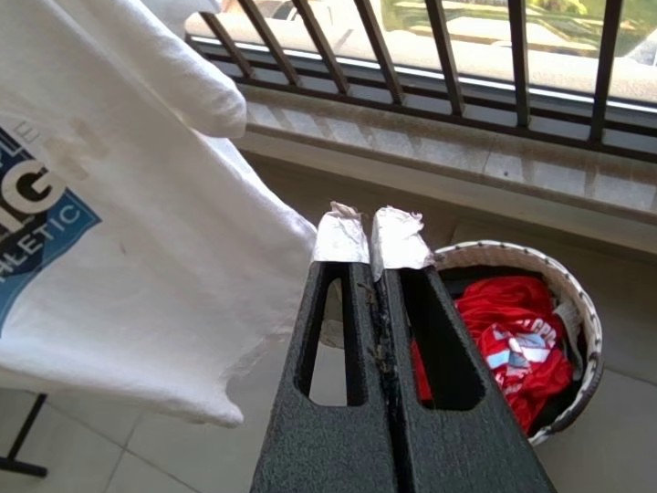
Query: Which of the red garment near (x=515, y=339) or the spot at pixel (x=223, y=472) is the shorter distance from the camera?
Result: The red garment near (x=515, y=339).
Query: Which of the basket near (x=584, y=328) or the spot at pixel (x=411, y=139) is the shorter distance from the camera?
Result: The basket near (x=584, y=328).
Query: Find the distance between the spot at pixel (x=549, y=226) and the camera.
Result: Around 124.6 cm.
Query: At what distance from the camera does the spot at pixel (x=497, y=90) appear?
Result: Around 112.5 cm.
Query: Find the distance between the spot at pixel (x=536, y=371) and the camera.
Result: Around 92.5 cm.
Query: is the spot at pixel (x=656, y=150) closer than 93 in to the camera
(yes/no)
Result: Yes.
